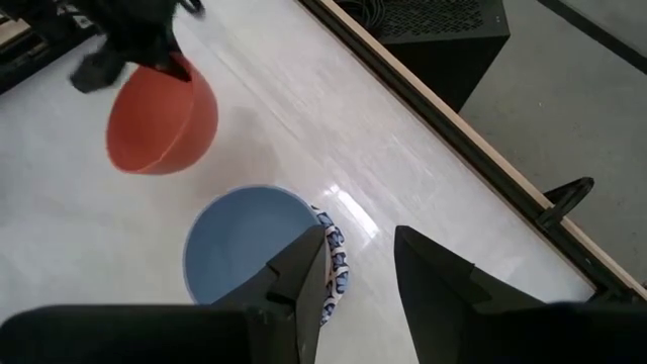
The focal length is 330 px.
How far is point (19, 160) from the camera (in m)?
0.540
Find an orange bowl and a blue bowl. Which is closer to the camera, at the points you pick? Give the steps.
Orange bowl: at (163, 124), depth ~ 45.1 cm
Blue bowl: at (257, 217), depth ~ 39.2 cm
Compare the depths: 39.2 < 45.1
Closer: blue bowl
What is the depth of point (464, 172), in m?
0.477
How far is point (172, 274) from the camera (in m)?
0.462
